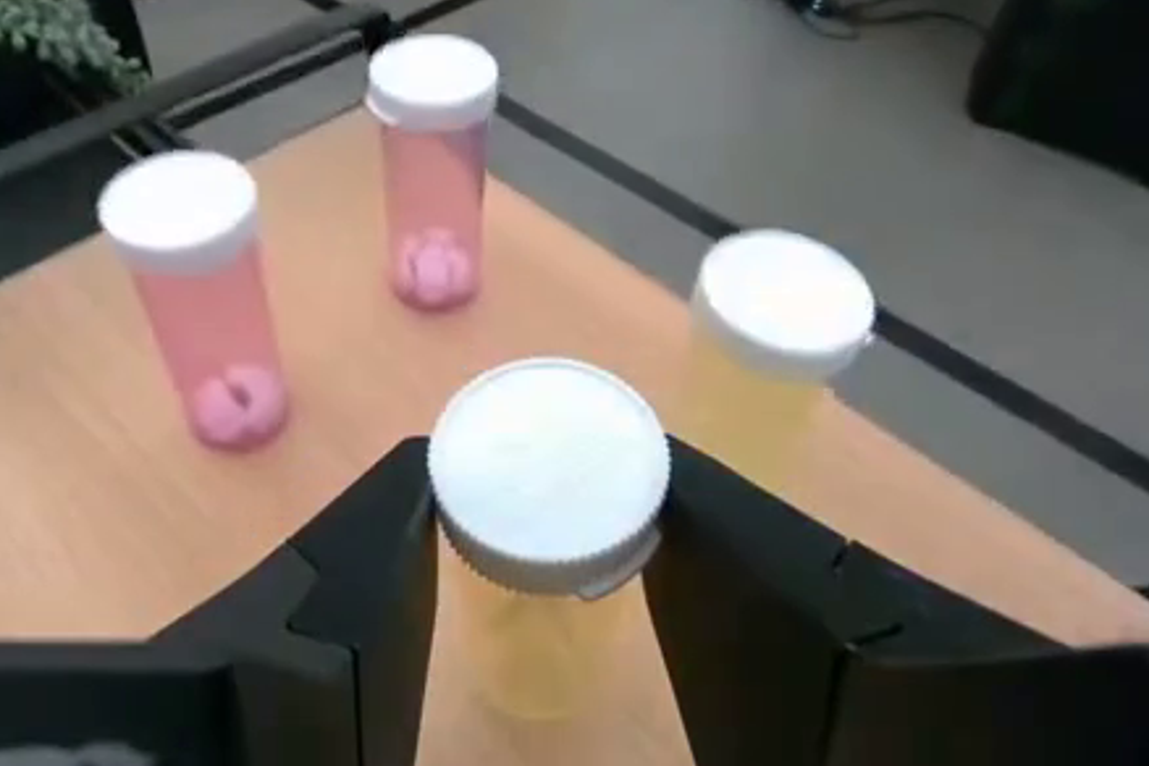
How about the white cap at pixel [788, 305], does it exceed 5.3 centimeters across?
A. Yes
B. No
B
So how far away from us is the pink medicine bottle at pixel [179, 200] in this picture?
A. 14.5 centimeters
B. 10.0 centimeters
A
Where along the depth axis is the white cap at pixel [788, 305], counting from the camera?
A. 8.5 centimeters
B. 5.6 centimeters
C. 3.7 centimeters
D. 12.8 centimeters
D
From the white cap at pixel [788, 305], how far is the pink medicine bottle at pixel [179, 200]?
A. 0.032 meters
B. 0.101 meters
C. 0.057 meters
B
